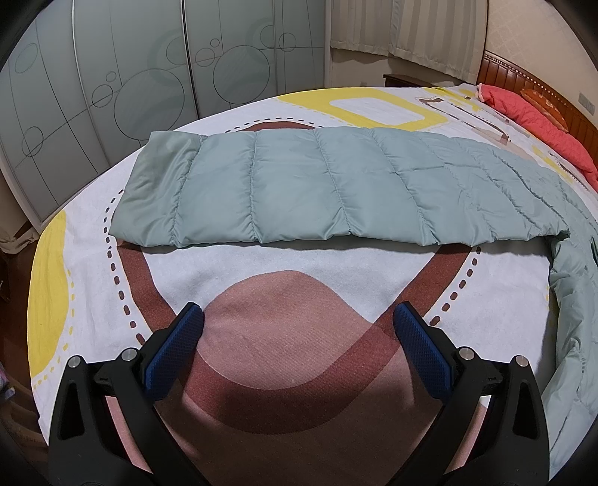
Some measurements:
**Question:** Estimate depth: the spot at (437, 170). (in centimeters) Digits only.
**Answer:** 15.4

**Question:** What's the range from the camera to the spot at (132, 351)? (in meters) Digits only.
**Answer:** 0.060

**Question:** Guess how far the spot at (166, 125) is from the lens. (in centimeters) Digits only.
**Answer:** 123.9

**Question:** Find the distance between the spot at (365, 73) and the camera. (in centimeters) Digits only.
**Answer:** 161.3

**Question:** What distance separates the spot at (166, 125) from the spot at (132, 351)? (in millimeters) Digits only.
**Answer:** 1686

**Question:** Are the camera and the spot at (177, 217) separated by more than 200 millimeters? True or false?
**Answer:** false

